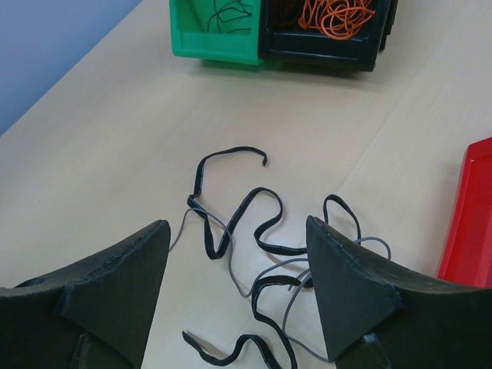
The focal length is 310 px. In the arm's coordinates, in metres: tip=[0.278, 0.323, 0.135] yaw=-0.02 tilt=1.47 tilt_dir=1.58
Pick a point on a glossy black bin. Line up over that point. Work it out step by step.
Glossy black bin: pixel (284, 42)
Where the gripper would land: (284, 285)
Error right in the picture ~ 0.032 m
Error up in the picture ~ 0.225 m
Picture right, in the arm's axes = (cos(yaw), sin(yaw)) = (cos(-0.02), sin(-0.02)) = (1.000, -0.020)
Picture up, in the arm's axes = (-sin(yaw), cos(yaw)) = (0.020, 1.000)
Move = error right * picture right + error up * picture up = 0.032 * (1.000, -0.020) + 0.225 * (0.020, 1.000) = (0.037, 0.224) m
New position = tip + move = (0.278, 0.323) + (0.037, 0.224) = (0.315, 0.547) m
Length of the move = sqrt(0.037**2 + 0.224**2) = 0.227 m
Lined up before moving (within 0.02 m)? 0.227 >= 0.02, so no
